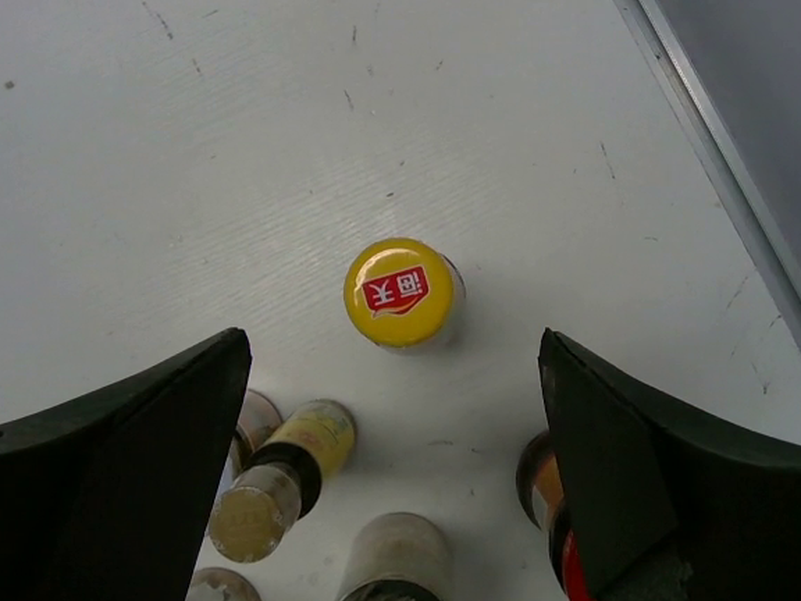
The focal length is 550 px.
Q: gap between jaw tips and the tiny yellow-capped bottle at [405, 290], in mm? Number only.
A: 19
